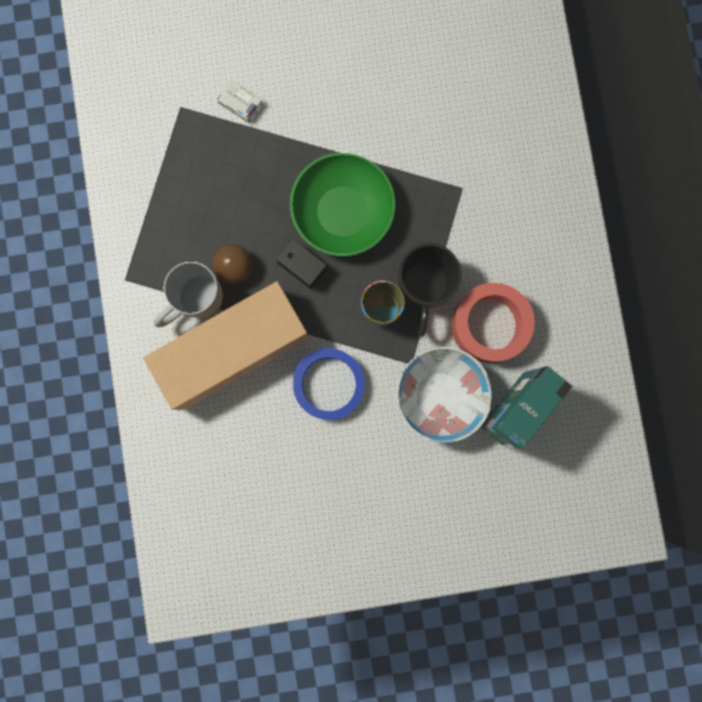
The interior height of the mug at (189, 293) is 79 mm.
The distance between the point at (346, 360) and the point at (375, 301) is 98 mm.
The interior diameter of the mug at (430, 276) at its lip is 78 mm.
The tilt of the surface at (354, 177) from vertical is 53°.
